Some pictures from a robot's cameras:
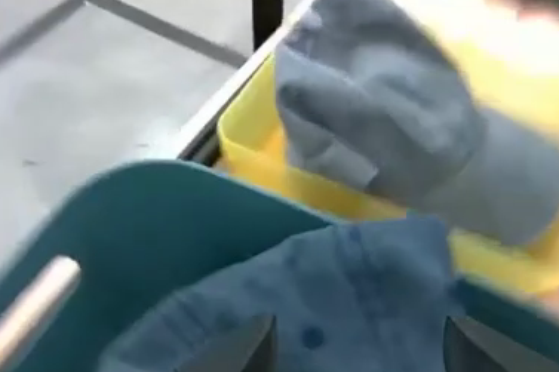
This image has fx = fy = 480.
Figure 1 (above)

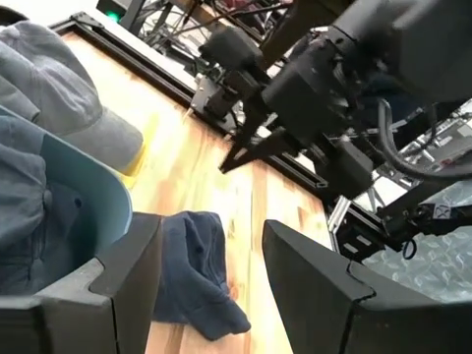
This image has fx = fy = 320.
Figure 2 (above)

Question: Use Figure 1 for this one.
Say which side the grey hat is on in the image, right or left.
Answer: right

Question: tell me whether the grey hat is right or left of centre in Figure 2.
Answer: left

